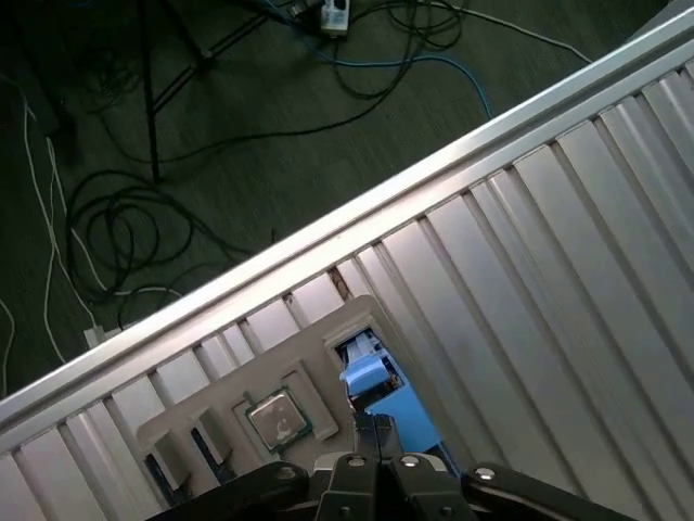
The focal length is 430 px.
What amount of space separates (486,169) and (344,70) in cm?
98.1

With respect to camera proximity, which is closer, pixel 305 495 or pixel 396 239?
pixel 305 495

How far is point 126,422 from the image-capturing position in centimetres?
32.8

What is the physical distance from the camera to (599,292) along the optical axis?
0.33m

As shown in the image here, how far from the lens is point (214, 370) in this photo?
1.080 feet

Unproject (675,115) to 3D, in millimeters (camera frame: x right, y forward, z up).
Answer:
(260, 336, 119)

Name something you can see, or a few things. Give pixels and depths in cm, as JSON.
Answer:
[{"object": "disk", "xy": [381, 396], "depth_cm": 17.2}, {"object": "processor chip", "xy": [275, 417], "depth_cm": 30.8}, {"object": "grey holder plate", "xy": [315, 358], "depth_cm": 32.2}]

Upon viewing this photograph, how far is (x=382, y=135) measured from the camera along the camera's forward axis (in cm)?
118.0

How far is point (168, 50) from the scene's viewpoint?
117.1 centimetres

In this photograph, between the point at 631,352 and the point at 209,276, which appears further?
the point at 209,276

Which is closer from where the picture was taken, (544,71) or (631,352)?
(631,352)

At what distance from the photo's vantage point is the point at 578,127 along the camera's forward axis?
0.34 m

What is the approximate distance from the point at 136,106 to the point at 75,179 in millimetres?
264

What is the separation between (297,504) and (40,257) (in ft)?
4.51

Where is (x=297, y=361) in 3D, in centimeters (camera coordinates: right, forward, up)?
(-3.6, 31.2, -7.0)

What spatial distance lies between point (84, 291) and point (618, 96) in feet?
4.21

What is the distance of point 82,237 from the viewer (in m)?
1.18

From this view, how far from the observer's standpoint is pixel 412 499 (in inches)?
3.72
